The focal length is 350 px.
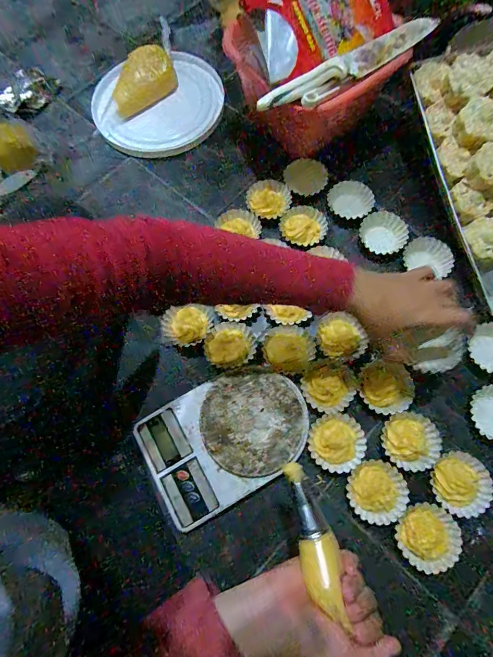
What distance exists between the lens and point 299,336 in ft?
1.65

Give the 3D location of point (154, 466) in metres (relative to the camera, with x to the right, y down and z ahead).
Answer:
(-0.121, 0.182, 0.455)

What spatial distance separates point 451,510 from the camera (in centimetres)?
42.1

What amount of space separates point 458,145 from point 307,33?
0.26 metres

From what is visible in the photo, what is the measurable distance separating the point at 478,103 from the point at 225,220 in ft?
1.28

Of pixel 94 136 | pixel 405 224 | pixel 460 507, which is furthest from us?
pixel 94 136

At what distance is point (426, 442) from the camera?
0.45 metres

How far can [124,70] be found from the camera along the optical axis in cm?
64.4

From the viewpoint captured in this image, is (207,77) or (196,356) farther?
(207,77)

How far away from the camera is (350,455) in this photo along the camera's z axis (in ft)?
1.48

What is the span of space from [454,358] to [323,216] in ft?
0.93

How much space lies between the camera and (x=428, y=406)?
0.46m

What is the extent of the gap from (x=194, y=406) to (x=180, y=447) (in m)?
0.06

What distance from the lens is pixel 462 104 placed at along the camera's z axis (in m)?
0.51

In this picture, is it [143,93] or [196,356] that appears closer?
[196,356]

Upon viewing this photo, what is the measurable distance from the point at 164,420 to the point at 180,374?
0.07 metres

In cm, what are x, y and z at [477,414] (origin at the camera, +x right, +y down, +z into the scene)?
(30.3, 11.3, 45.6)

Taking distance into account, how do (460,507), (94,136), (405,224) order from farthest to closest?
1. (94,136)
2. (405,224)
3. (460,507)

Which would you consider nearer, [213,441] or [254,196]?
[213,441]

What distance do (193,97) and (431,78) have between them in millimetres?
410

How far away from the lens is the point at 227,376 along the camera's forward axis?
47.1 cm

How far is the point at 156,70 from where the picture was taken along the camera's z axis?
0.64 meters

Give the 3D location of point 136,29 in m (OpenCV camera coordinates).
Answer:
(-0.205, -0.555, 0.666)
